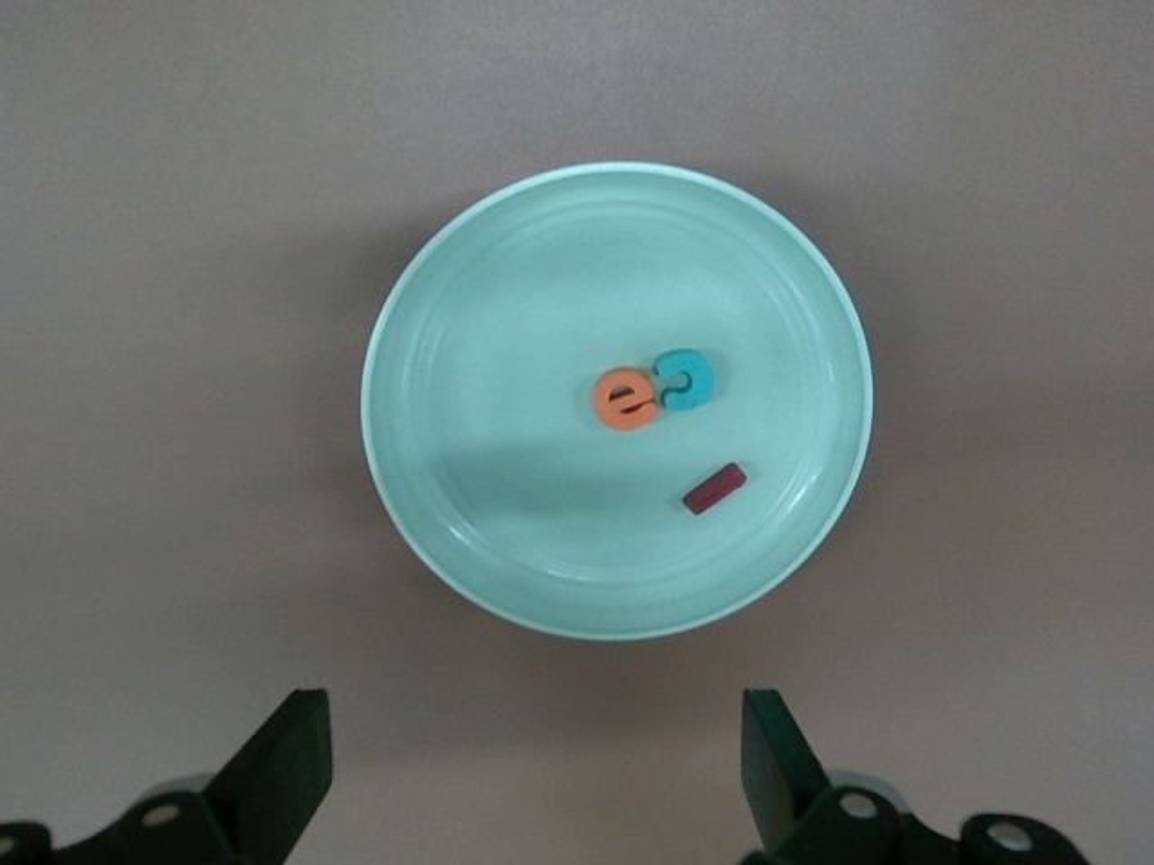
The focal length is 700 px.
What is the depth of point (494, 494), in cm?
30.0
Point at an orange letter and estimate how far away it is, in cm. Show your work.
Position in the image: (622, 395)
Edges: (610, 371), (638, 427)
Span in the image = √((638 - 610)² + (427 - 371)²) = 63 px
True span ≈ 2.6 cm
Distance from the camera = focal length · true span / span in the image = 700 · 2.6 / 63 = 28.9 cm
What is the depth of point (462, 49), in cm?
24.1
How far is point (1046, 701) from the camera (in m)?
0.36
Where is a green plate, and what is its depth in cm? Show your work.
Position in the image: (583, 271)
Edges: (363, 401), (871, 401)
Span in the image = 871 - 363 = 508 px
True span ≈ 19.3 cm
Distance from the camera = focal length · true span / span in the image = 700 · 19.3 / 508 = 26.6 cm
